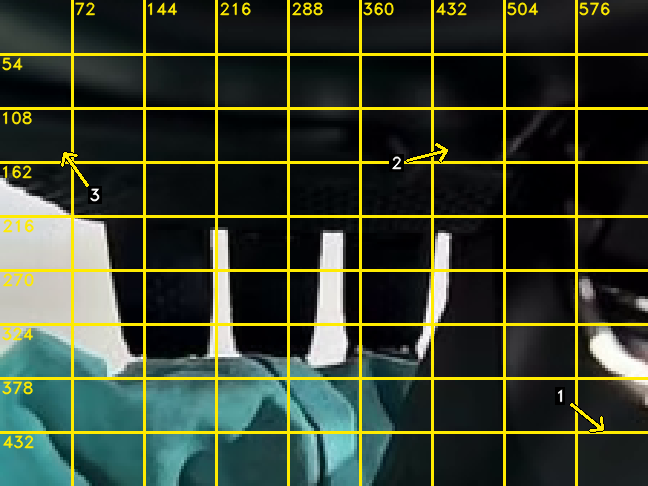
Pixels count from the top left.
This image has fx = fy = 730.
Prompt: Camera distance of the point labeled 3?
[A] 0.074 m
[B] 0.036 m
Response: A

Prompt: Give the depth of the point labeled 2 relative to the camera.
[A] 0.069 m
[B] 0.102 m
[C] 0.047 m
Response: A

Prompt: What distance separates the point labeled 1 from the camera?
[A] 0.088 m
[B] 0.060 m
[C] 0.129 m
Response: B

